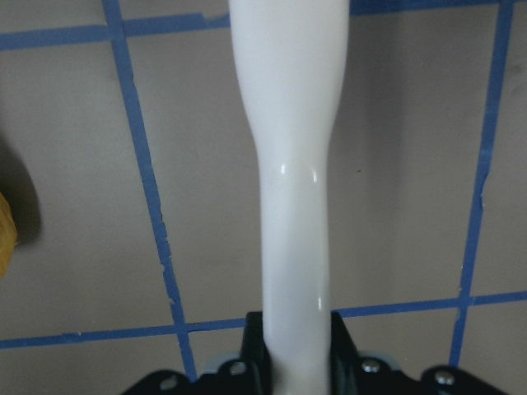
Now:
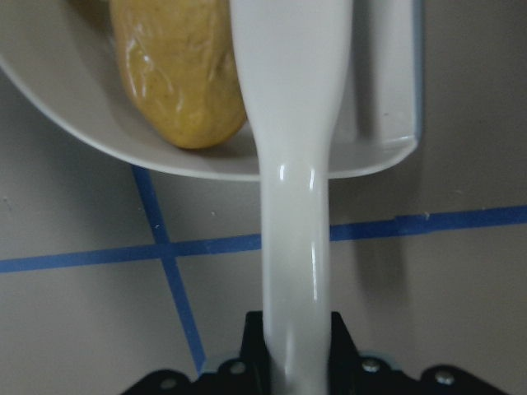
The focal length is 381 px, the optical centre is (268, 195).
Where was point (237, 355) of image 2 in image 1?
on the gripper
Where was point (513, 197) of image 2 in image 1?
[119, 324]
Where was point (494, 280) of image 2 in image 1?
[121, 366]
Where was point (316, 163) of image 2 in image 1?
moved
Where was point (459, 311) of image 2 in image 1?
[107, 382]
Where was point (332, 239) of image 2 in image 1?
[19, 346]
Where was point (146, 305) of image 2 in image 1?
out of view
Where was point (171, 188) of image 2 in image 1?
out of view
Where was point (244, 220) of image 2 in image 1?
out of view
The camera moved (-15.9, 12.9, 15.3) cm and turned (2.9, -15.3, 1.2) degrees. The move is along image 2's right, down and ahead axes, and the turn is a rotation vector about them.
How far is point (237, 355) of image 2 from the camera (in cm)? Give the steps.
Same point in image 1: it moves with the camera, so can't triangulate
Depth by eye ≈ 12.4 cm
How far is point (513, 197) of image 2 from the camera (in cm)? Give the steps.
Same point in image 1: (119, 324)
Lens distortion: small
Without the rotation = (119, 324) rotated by (-2.9, 15.3, -1.2) degrees = (229, 339)
Shift in x = 229 − 513 = -284 px
Pixels from centre = 229 − 268 = -39 px
Depth = (focal length × move right − pixels from centre × move ahead) ÷ shift = (381 × (-15.9) − (-39) × 15.3) ÷ (-284) = (-6057.9 − (-596.7)) ÷ (-284) = -5461.2 ÷ (-284) = 19.2 cm
